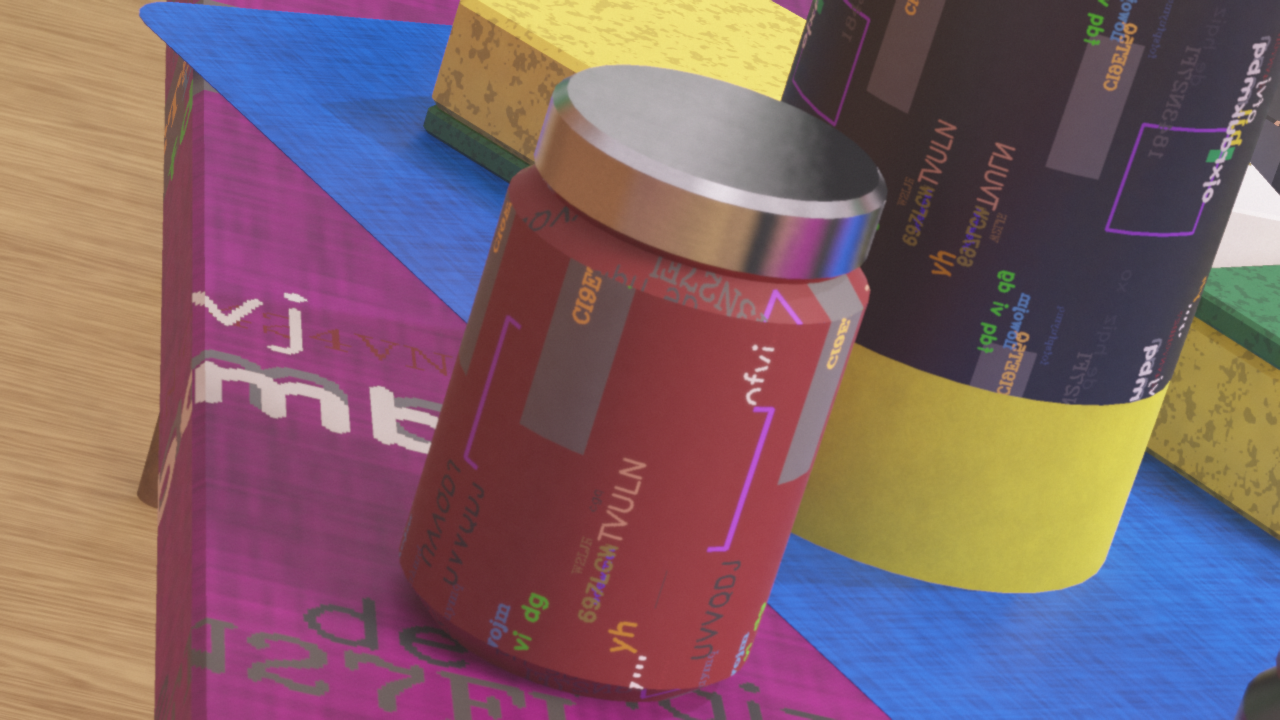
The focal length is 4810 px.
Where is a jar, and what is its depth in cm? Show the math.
Position in the image: (643, 384)
Edges: (541, 684), (740, 86)
Size in pixels = √((740 - 541)² + (684 - 86)²) = 630 px
True size ≈ 10.8 cm
Distance from the camera = focal length × true size / size in pixels = 4810 × 10.8 / 630 = 82.5 cm
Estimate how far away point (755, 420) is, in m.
0.792
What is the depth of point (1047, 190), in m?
0.872
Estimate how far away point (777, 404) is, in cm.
79.3
